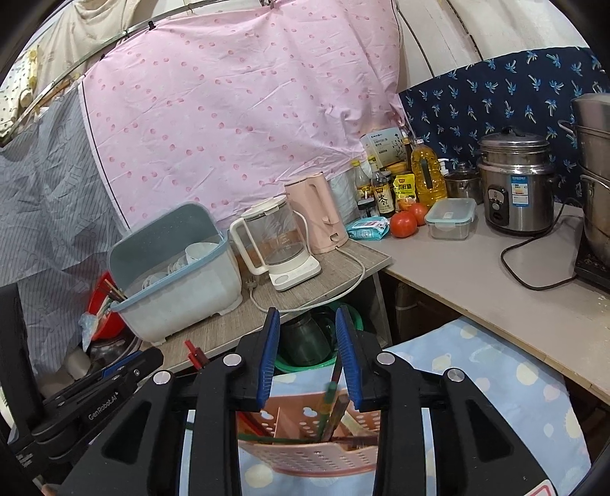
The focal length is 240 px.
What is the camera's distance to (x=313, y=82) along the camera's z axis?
773 mm

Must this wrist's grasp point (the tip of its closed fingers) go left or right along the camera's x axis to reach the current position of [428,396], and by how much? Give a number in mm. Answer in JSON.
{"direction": "right", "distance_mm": 40}

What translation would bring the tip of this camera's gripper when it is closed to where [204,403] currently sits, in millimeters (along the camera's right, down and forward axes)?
(-31, 6, -74)

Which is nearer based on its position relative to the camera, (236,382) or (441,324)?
(236,382)

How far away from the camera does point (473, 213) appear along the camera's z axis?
0.539 meters

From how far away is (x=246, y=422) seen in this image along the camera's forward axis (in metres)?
0.238

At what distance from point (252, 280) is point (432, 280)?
0.509 metres

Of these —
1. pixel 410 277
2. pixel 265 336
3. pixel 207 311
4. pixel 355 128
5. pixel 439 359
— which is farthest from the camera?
pixel 355 128

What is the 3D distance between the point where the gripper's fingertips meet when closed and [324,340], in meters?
0.670

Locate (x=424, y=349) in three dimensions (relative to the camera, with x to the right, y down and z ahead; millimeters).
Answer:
(217, 171, 376)

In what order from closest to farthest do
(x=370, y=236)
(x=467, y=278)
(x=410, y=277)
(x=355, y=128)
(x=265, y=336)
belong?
(x=265, y=336), (x=467, y=278), (x=410, y=277), (x=370, y=236), (x=355, y=128)

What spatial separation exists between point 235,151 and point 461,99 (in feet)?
2.884

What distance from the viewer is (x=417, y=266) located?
1.806 ft

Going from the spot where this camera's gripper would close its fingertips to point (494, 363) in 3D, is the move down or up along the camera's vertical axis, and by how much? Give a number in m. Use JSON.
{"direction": "down", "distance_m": 0.138}

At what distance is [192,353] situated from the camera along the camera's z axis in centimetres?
24.2

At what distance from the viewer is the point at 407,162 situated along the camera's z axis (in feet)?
2.883

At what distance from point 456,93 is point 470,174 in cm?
33.1

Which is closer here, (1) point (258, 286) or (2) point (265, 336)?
(2) point (265, 336)

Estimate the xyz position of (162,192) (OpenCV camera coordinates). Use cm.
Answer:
(-50.2, -22.2, 68.8)

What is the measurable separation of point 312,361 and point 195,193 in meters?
0.705

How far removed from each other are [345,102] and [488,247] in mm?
784

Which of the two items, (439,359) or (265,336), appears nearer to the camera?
(265,336)

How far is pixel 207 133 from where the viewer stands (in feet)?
2.240

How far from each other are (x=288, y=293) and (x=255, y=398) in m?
0.553

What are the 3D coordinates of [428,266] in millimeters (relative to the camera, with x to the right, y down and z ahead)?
(300, 25, 532)

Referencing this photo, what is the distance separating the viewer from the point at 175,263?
690mm

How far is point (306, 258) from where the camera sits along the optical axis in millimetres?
686
